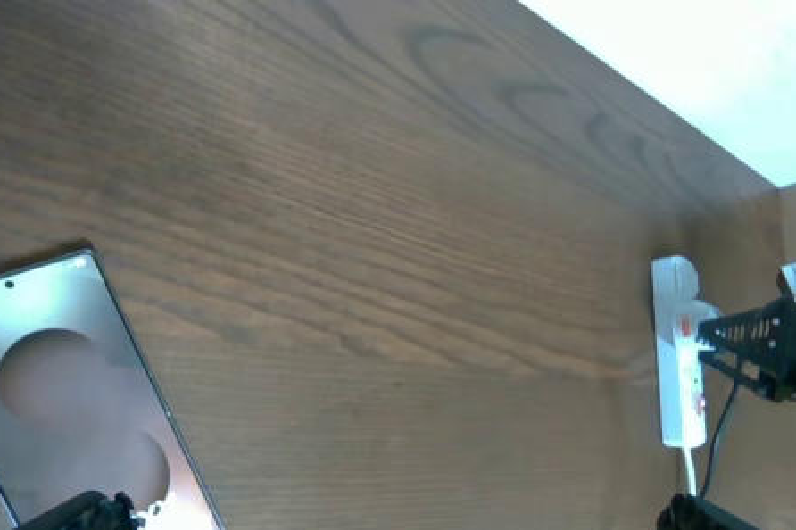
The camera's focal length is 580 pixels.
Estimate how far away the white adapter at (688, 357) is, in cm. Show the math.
True size ≈ 20.4 cm
Edge pixels: (684, 257), (693, 446)
Apparent size = √((693 − 684)² + (446 − 257)²) = 189 px
Depth = focal length × true size ÷ apparent size = 580 × 20.4 ÷ 189 = 62.6 cm
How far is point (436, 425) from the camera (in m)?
0.417
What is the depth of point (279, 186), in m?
0.358
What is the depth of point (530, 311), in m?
0.503
